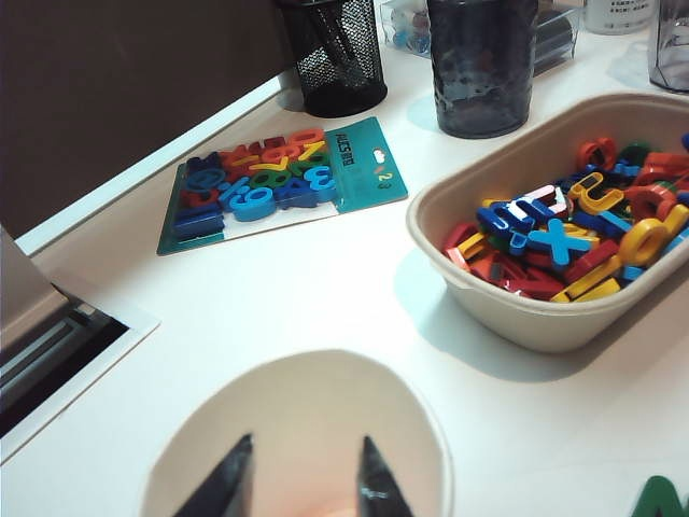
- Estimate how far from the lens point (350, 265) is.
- 29.3 centimeters
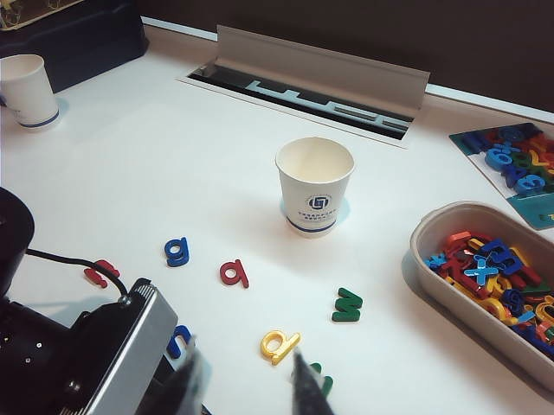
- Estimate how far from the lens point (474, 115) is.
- 57.2 centimeters
